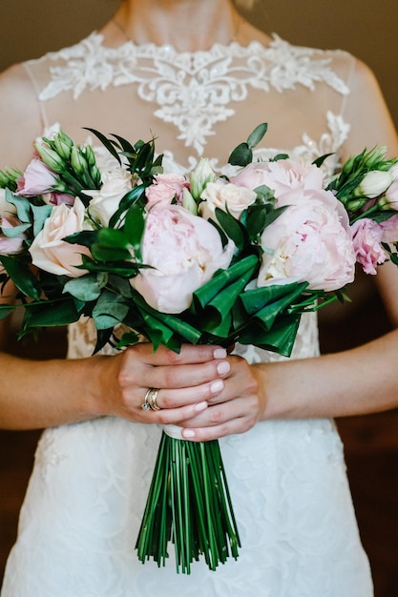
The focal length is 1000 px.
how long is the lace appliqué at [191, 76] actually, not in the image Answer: 12.8 inches.
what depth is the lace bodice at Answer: 43.3 inches.
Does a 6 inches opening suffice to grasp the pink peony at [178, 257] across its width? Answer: Yes.
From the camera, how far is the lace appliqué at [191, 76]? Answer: 43.6 inches.
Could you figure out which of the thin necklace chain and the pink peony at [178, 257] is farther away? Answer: The thin necklace chain.
